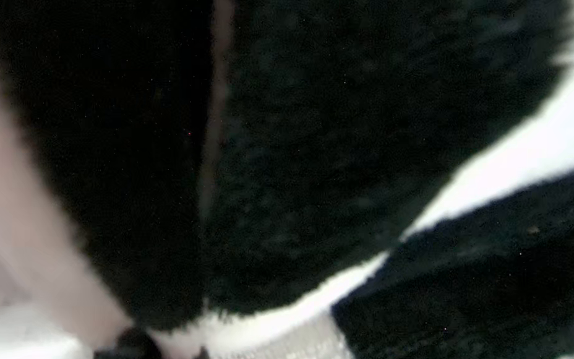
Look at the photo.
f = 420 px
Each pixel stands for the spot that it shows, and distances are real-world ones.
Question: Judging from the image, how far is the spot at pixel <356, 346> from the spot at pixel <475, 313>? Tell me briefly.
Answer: Straight line: 3.3 cm.

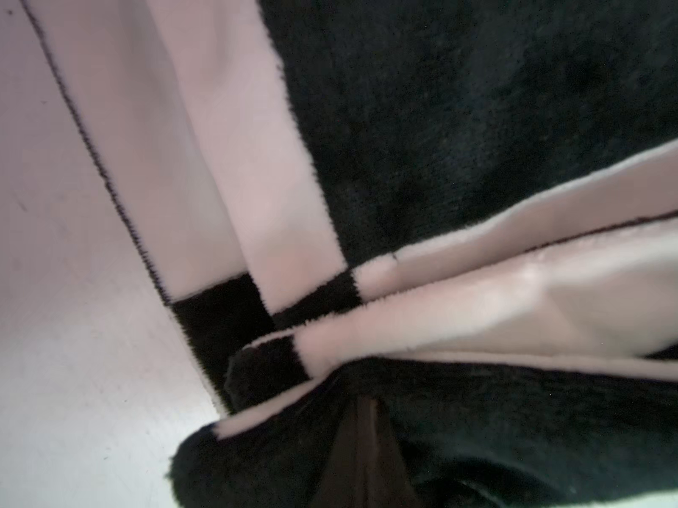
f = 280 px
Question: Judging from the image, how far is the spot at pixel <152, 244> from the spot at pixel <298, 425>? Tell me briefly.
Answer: Straight line: 8.1 cm.

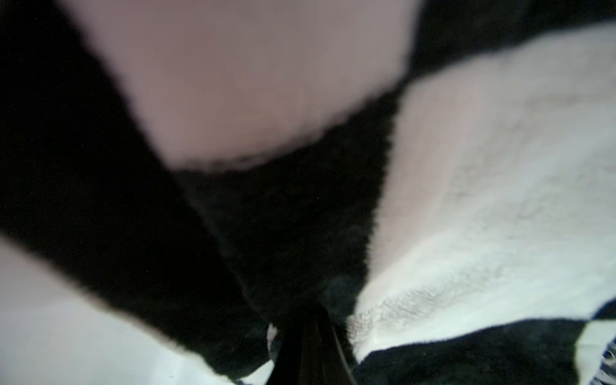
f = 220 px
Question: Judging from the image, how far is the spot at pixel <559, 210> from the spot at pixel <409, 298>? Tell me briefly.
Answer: Straight line: 6.2 cm.

